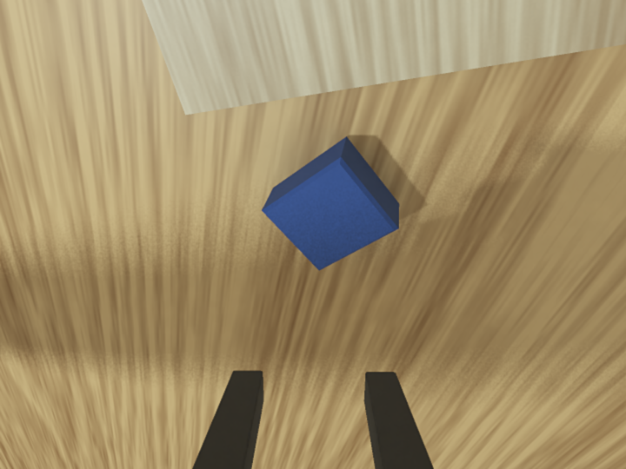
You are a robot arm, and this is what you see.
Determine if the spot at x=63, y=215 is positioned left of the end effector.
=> Yes.
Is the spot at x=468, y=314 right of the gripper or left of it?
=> Right.
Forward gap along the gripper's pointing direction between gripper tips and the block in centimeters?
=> ~5.0 cm.
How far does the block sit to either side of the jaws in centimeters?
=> 0.7 cm to the right.
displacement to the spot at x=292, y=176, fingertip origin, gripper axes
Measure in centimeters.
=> 0.9 cm to the left, then 4.6 cm up, then 6.6 cm forward.
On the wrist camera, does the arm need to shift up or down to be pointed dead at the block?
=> Up.
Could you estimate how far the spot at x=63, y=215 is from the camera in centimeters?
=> ~20.3 cm.
